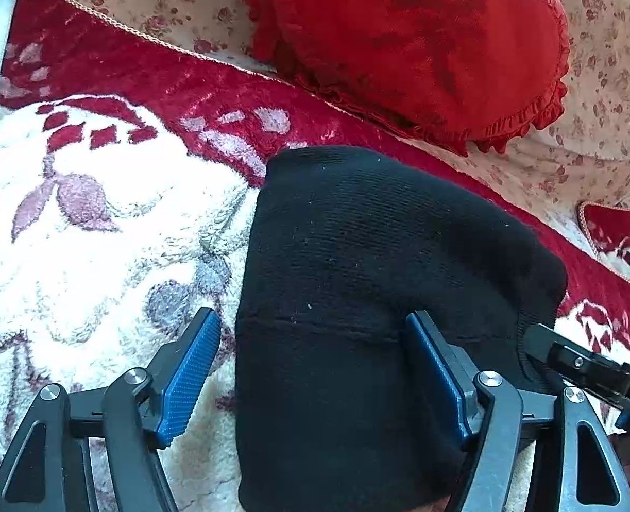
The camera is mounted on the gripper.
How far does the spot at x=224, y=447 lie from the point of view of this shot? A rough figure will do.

12 cm

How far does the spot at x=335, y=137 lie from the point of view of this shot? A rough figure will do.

23 cm

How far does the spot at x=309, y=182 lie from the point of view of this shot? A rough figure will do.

14 cm

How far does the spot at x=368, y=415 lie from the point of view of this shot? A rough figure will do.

10 cm

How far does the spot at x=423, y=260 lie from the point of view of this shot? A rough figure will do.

13 cm

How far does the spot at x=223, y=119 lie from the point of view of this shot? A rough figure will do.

19 cm

